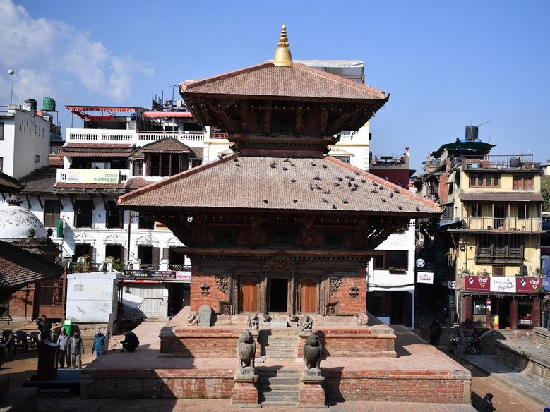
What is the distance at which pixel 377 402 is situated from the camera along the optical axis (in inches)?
727

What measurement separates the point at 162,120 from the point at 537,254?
3353 cm

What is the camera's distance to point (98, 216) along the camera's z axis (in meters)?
42.1

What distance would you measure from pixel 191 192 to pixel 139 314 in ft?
63.2

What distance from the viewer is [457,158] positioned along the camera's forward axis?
1792 inches

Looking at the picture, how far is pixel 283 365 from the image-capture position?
1930cm

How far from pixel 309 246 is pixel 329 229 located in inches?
39.9

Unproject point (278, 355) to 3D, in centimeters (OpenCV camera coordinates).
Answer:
(12, 528, 2012)

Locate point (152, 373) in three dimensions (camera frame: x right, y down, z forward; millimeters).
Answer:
(-3986, 5440, 18481)

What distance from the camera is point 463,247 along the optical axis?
4246cm

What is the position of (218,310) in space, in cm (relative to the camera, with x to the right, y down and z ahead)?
(-211, 392, 2132)

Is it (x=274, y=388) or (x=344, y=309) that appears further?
(x=344, y=309)

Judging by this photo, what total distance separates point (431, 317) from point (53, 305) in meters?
29.8

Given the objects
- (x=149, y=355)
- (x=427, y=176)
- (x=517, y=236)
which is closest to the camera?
(x=149, y=355)

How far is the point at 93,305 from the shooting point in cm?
3403

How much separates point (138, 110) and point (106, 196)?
11.8m

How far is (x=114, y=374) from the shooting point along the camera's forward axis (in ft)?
60.8

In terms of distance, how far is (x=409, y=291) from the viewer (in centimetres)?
4060

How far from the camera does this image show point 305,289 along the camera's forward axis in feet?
71.5

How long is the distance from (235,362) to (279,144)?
8771 mm

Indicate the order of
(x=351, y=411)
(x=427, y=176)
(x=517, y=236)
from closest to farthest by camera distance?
(x=351, y=411), (x=517, y=236), (x=427, y=176)

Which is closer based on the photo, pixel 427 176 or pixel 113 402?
pixel 113 402

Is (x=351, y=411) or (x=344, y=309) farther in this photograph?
(x=344, y=309)
